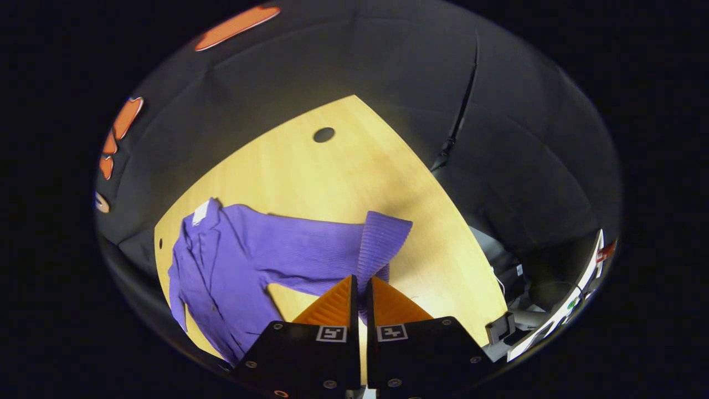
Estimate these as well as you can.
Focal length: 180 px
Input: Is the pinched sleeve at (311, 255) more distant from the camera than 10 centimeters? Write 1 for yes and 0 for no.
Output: 1
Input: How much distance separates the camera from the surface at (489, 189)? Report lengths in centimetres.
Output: 66.6 centimeters.
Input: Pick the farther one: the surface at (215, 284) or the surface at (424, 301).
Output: The surface at (215, 284).
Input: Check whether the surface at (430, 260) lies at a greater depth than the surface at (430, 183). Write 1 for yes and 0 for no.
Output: 0
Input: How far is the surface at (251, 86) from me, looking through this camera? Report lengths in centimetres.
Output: 24.8 centimeters.
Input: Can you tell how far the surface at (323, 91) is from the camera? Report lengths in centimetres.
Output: 36.5 centimeters.
